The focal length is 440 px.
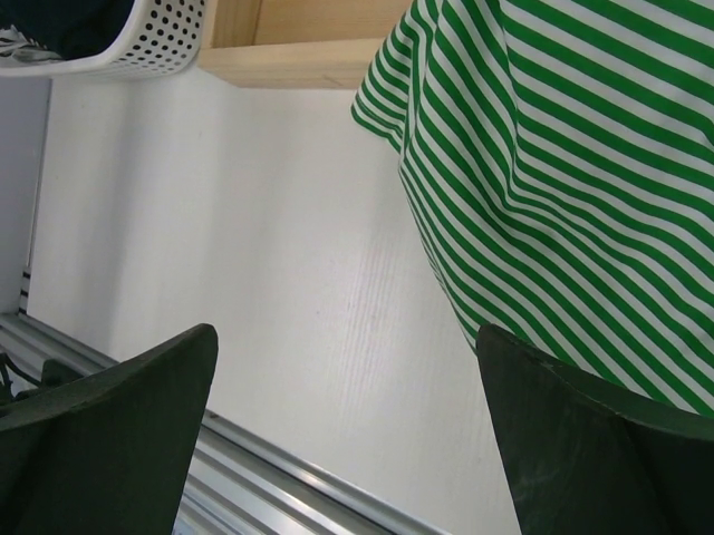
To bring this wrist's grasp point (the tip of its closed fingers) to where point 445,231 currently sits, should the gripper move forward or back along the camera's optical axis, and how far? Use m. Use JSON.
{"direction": "forward", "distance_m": 0.090}

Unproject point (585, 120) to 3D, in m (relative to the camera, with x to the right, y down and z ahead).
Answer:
(0.096, -0.063, 0.182)

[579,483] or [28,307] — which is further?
[28,307]

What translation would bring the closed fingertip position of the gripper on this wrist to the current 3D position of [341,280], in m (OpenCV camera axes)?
(-0.008, -0.013, 0.207)

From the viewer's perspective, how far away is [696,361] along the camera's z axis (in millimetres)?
194

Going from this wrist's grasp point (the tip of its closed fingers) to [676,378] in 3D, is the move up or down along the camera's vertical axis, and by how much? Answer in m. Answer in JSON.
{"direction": "down", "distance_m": 0.030}

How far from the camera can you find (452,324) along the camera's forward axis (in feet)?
1.005

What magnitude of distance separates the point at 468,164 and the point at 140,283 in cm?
42.4

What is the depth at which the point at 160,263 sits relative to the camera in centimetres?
48.6

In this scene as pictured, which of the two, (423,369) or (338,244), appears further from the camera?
(338,244)

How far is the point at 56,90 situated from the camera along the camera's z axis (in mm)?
630

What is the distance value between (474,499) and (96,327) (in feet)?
1.624

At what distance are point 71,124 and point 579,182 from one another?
66.3 centimetres

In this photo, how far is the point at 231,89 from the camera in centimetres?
43.1

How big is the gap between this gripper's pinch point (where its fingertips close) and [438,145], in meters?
0.122

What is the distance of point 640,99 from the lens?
170 millimetres

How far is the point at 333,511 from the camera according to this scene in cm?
35.5

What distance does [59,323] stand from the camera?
60.8cm

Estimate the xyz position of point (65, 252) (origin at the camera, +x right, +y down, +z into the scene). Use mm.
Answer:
(-407, -26, 603)

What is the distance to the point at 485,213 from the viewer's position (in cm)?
23.0

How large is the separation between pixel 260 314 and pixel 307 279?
0.063 m

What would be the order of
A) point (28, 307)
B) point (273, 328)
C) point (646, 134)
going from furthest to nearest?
point (28, 307), point (273, 328), point (646, 134)

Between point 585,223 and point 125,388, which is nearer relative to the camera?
point 125,388

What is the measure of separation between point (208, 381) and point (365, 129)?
0.858 ft

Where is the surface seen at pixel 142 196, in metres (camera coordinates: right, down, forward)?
(-0.251, -0.087, 0.508)

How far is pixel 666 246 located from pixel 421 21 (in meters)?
0.173

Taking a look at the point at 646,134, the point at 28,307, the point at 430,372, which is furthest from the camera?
the point at 28,307
